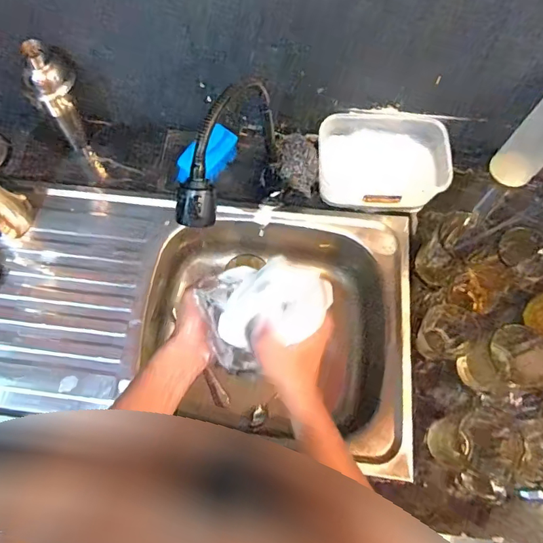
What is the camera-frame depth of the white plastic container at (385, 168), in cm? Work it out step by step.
Edges: (318, 162), (452, 162)
Real span across the view ≈ 22.0 cm
Span in the image = 452 − 318 = 134 px
Focal length ≈ 460 px
Distance from the camera = focal length × real span ÷ span in the image = 460 × 22.0 ÷ 134 = 75.5 cm
